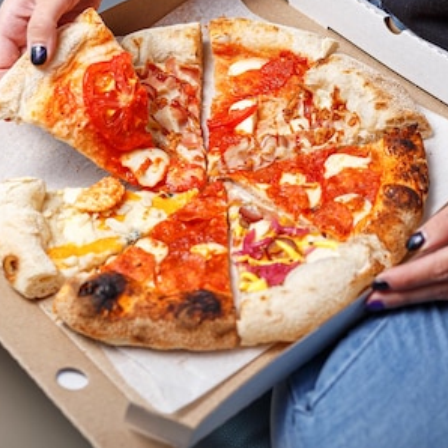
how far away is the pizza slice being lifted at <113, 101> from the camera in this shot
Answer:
approximately 95.0 centimeters
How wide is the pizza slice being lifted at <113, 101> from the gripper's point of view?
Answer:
approximately 9.3 centimeters
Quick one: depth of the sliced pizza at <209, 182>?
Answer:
approximately 97.7 centimeters
